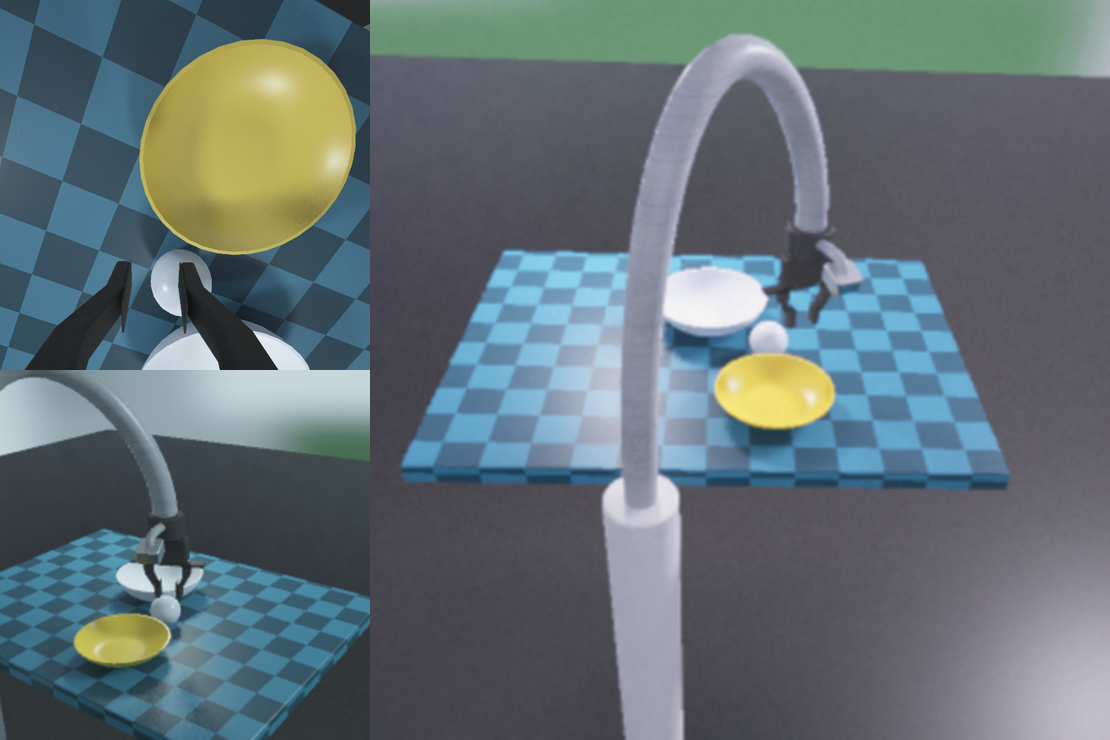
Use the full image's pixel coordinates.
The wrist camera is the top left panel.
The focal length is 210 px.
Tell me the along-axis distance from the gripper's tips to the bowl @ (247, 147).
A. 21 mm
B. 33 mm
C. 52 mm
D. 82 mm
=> D. 82 mm
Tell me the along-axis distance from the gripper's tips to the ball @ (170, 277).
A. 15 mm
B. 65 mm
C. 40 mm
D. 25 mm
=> C. 40 mm
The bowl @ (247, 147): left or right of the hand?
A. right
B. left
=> A. right
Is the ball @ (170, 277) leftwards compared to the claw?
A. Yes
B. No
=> B. No
